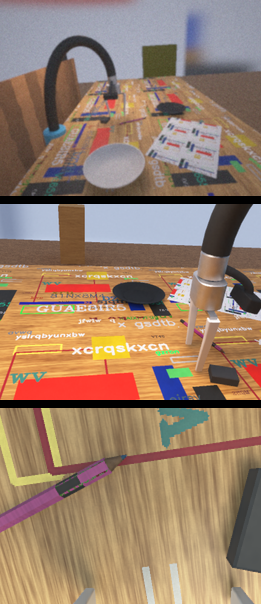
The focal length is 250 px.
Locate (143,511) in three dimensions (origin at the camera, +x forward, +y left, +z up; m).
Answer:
(0.125, -0.007, -0.003)

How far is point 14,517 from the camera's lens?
12.9 centimetres

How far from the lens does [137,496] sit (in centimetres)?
12.4

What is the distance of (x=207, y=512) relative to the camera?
0.390ft

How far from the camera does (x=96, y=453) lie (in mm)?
125

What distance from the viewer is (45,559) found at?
137mm

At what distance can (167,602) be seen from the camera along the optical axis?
0.128 meters

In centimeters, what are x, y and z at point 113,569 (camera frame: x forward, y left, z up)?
(13.1, 0.9, -3.4)

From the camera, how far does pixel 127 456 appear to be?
0.123 meters

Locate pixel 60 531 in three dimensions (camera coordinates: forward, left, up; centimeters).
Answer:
(13.4, 3.6, -1.4)

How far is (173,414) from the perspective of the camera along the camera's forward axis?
0.117 metres

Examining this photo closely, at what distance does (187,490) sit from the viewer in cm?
11.9
